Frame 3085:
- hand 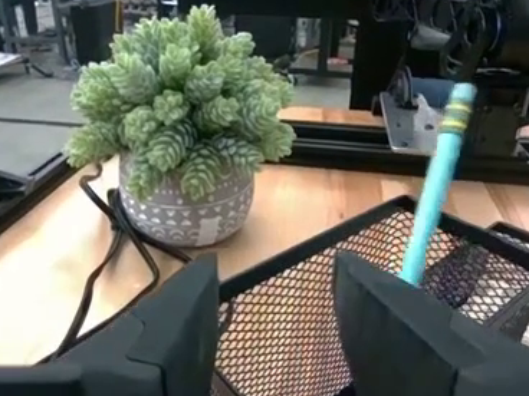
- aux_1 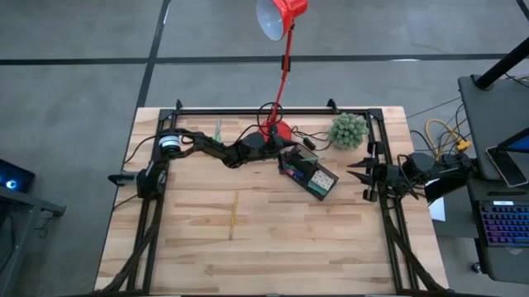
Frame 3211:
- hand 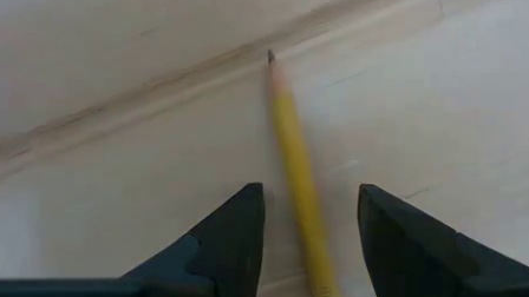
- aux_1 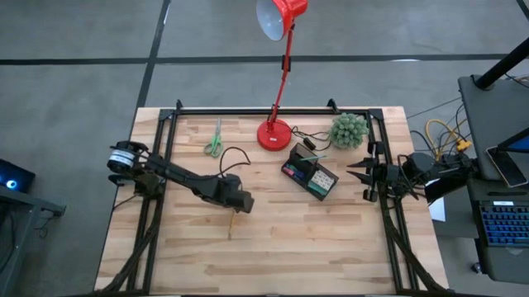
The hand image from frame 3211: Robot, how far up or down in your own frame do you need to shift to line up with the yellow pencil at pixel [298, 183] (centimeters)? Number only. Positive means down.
-1.1
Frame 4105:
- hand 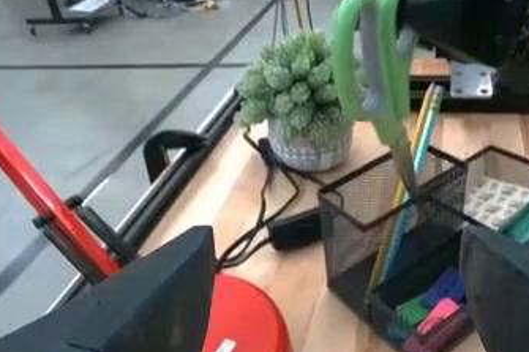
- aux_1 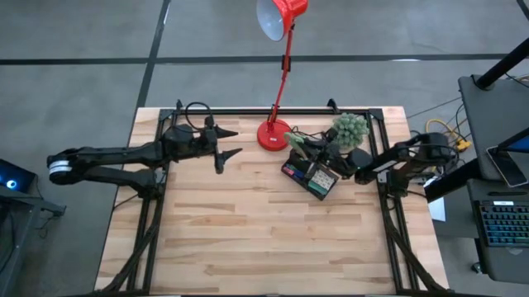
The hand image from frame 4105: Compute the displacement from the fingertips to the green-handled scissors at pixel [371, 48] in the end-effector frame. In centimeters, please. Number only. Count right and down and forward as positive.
[2.9, -2.0, 16.0]
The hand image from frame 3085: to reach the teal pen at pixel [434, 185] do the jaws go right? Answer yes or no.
yes
